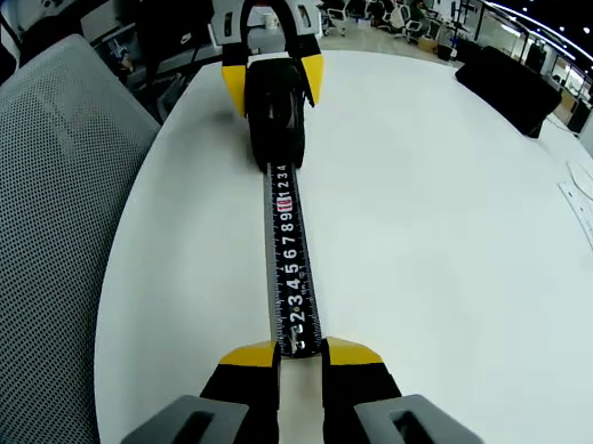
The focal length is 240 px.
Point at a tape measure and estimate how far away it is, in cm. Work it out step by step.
Location: (290, 275)
Edge pixels: (270, 263), (307, 257)
Span in the image = √((307 - 270)² + (263 - 257)²) = 37 px
True span ≈ 2.3 cm
Distance = focal length · true span / span in the image = 240 · 2.3 / 37 = 14.9 cm
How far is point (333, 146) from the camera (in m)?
0.226
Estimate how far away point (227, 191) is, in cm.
19.8
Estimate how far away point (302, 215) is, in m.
0.170
